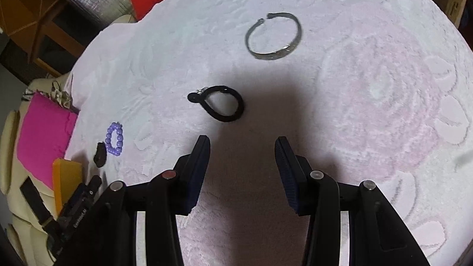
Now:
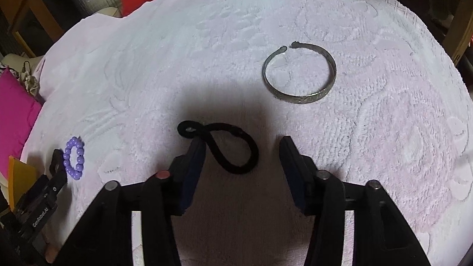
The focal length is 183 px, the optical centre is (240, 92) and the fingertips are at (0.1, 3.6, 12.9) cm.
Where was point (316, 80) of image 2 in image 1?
[286, 39]
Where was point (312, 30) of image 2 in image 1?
[286, 1]
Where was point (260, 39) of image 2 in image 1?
[245, 17]
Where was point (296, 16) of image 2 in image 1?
out of view
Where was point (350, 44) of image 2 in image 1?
[318, 6]
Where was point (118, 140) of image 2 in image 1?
[148, 114]
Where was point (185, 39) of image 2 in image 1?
[190, 29]
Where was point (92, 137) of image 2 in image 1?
[128, 119]
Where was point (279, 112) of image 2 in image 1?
[259, 68]
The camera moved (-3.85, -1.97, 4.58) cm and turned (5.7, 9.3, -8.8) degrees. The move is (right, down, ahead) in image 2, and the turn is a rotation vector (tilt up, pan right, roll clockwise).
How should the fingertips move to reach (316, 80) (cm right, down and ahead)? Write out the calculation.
Same point in image 1: (286, 39)
Lens distortion: small
Corrected for the turn = (286, 39) rotated by (-5.7, -9.3, 8.8) degrees = (261, 64)
Shift in x = 261 - 316 = -55 px
Pixels from centre = 261 - 240 = 21 px
Depth = (focal length × move right - pixels from centre × move ahead) / shift = (183 × (-3.85) - 21 × 4.58) / (-55) = (-704.55 - 96.18) / (-55) = -800.73 / (-55) = 14.6 cm
Right of the camera ≈ 6.5 cm
Down from the camera ≈ -1.0 cm
From the fingertips = (right, down, depth) - fingertips = (6.5, -1.0, 14.6) - (0.1, 3.6, 12.9) = (6.4, -4.6, 1.7) cm
Would closing now pinch that exact spot? no
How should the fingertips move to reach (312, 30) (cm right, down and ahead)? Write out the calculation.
Same point in image 1: (286, 1)
Lens distortion: noticeable, but triangulation still works here
Corrected for the turn = (286, 1) rotated by (-5.7, -9.3, 8.8) degrees = (265, 30)
Shift in x = 265 - 312 = -47 px
Pixels from centre = 265 - 240 = 25 px
Depth = (focal length × move right - pixels from centre × move ahead) / shift = (183 × (-3.85) - 25 × 4.58) / (-47) = (-704.55 - 114.5) / (-47) = -819.05 / (-47) = 17.4 cm
Right of the camera ≈ 7.6 cm
Down from the camera ≈ -6.5 cm
From the fingertips = (right, down, depth) - fingertips = (7.6, -6.5, 17.4) - (0.1, 3.6, 12.9) = (7.5, -10.1, 4.5) cm
Would closing now pinch that exact spot? no
